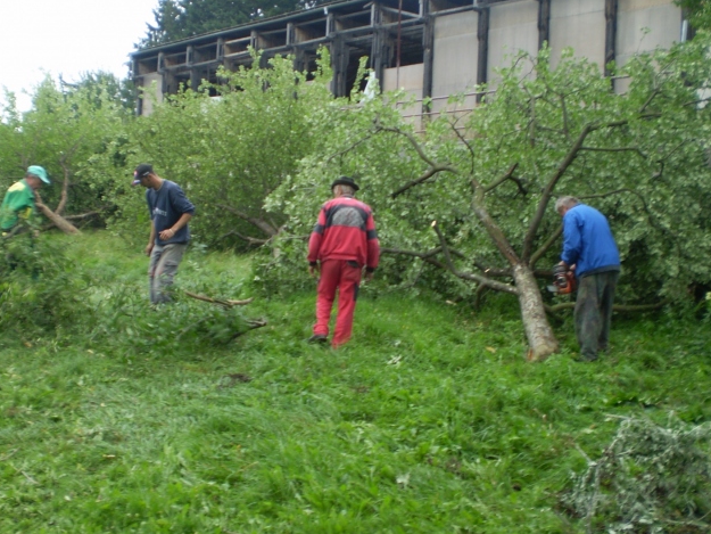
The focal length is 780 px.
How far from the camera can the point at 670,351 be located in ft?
26.0

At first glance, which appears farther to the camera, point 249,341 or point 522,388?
point 249,341

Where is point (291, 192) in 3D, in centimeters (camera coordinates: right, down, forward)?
(-109, -126, 1331)

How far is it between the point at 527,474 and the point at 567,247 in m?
3.27

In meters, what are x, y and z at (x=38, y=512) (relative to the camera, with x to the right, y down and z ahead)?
(-1.68, 1.30, 4.11)

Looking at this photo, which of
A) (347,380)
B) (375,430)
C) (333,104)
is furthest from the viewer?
(333,104)

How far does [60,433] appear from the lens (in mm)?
5250

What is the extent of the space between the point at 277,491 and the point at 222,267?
9.12 m

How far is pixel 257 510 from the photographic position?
4.06m

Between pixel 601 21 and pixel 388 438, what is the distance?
62.6 feet

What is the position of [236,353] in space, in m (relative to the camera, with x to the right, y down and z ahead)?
(-1.12, 0.81, 7.30)

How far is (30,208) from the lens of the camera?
877cm

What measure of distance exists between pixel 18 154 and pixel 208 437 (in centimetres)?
1682

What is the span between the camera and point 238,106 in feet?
50.7

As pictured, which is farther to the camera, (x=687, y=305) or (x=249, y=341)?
(x=687, y=305)

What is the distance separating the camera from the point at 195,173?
51.7 feet

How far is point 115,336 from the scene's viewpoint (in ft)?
24.6

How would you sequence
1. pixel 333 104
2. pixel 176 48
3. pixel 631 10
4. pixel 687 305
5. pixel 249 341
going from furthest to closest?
1. pixel 176 48
2. pixel 631 10
3. pixel 333 104
4. pixel 687 305
5. pixel 249 341

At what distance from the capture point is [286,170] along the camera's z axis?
15.3 m

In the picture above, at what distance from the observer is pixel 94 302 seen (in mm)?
8259

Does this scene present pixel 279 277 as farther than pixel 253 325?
Yes

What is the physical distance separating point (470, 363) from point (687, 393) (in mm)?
1765

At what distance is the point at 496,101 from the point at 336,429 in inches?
248
